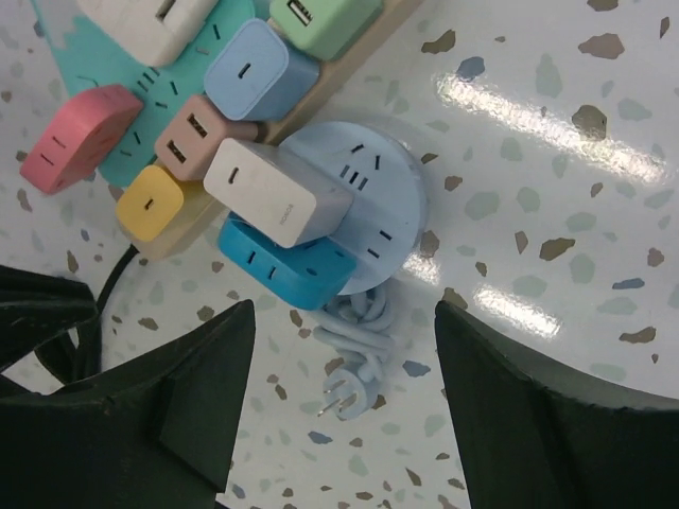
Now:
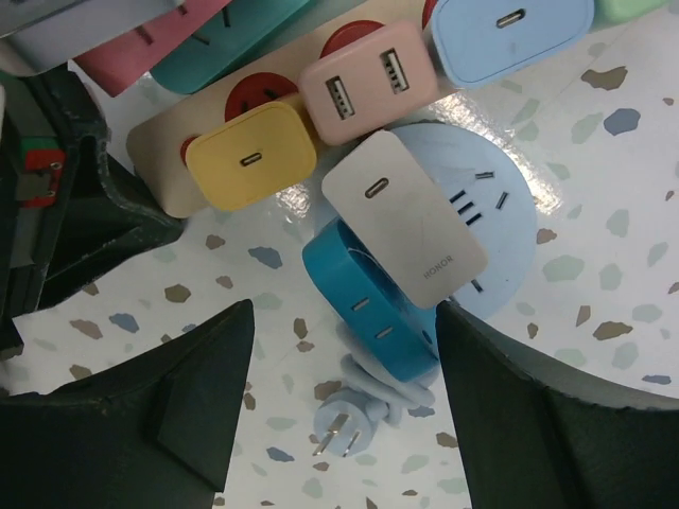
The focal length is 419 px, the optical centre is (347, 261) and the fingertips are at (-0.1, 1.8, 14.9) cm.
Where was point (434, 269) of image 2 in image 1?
[284, 217]
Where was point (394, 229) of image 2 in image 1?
[251, 197]
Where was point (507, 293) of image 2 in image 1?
[411, 234]
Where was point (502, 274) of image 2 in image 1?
[401, 219]
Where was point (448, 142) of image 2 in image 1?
[325, 135]
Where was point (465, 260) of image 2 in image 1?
[302, 204]
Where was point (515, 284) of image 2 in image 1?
[415, 225]
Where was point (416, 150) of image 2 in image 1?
[295, 147]
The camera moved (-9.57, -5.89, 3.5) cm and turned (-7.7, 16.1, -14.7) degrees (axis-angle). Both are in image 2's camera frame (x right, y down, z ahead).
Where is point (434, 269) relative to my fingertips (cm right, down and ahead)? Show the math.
In image 1: (284, 217)
Lens distortion: small
Without the rotation = (284, 217) rotated by (7.7, -16.1, 14.7) degrees = (175, 120)
Disparity in x = 175 - 434 = -259 px
Pixels from centre = 175 - 347 = -172 px
Depth = (focal length * move right - pixels from centre * move ahead) / disparity = (419 * (-9.57) - (-172) * 3.5) / (-259) = (-4009.83 - (-602)) / (-259) = -3407.83 / (-259) = 13.2 cm
Right of the camera = (x - centre x) * depth / focal length = (434 - 347) * 13.2 / 419 = 2.7 cm
Down from the camera = (y - centre y) * depth / focal length = (269 - 261) * 13.2 / 419 = 0.3 cm
Offset = (right, down, depth) - fingertips = (2.7, 0.3, 13.2) - (-0.1, 1.8, 14.9) = (2.8, -1.5, -1.7) cm
Is that point where the fingertips would close? no
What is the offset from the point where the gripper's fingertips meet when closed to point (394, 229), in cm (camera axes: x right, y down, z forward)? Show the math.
In image 1: (251, 197)
Lens distortion: small
Without the rotation = (251, 197) rotated by (7.7, -16.1, 14.7) degrees = (141, 85)
Disparity in x = 141 - 394 = -253 px
Pixels from centre = 141 - 347 = -206 px
Depth = (focal length * move right - pixels from centre * move ahead) / disparity = (419 * (-9.57) - (-206) * 3.5) / (-253) = (-4009.83 - (-721)) / (-253) = -3288.83 / (-253) = 13.0 cm
Right of the camera = (x - centre x) * depth / focal length = (394 - 347) * 13.0 / 419 = 1.5 cm
Down from the camera = (y - centre y) * depth / focal length = (229 - 261) * 13.0 / 419 = -1.0 cm
Offset = (right, down, depth) - fingertips = (1.5, -1.0, 13.0) - (-0.1, 1.8, 14.9) = (1.6, -2.8, -1.9) cm
Is that point where the fingertips would close? no
